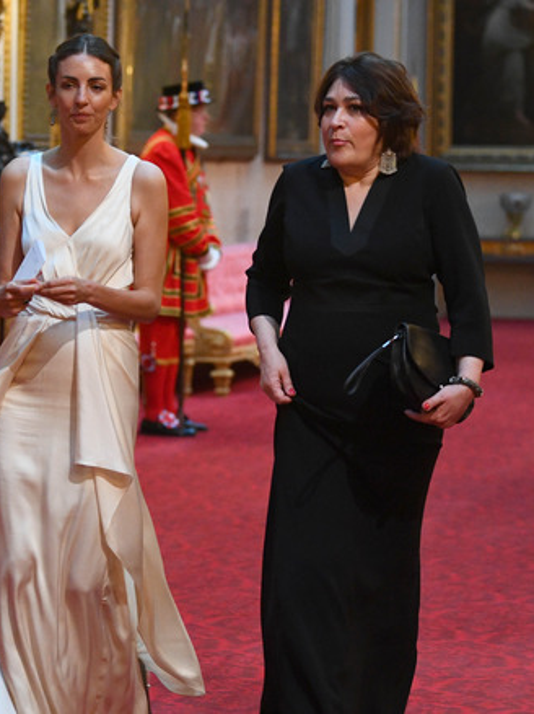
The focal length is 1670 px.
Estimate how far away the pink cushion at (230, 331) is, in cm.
1275.0
